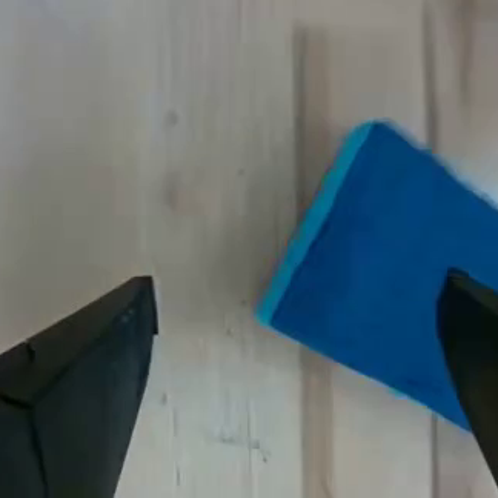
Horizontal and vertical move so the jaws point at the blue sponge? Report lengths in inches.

1.0 inches right, 0.3 inches up

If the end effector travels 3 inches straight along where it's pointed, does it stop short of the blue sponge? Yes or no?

no

